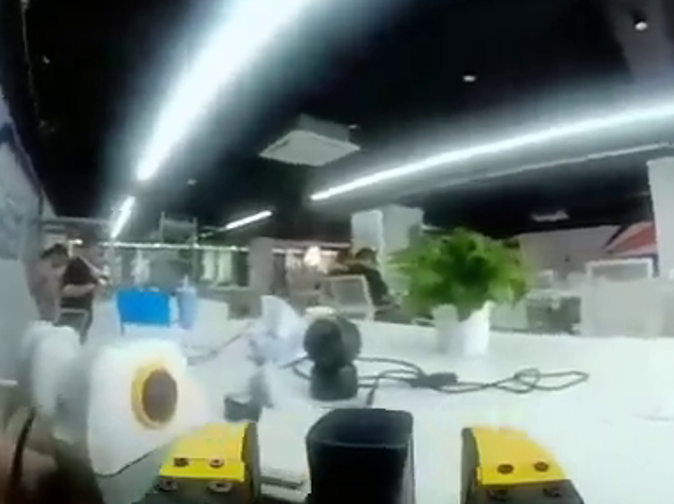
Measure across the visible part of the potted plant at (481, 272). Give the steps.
Physical span ≈ 27.4 cm
Endpoints: (425, 314), (515, 247)
Span in the image = √((515 - 425)² + (314 - 247)²) = 112 px
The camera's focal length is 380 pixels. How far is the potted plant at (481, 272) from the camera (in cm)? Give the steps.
Depth = focal length × physical span / span in the image = 380 × 27.4 / 112 = 93.0 cm
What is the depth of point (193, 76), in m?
2.566
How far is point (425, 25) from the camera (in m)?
2.220
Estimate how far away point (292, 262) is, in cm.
510.5
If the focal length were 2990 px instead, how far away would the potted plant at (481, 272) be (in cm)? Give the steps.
Depth = focal length × physical span / span in the image = 2990 × 27.4 / 112 = 731.5 cm
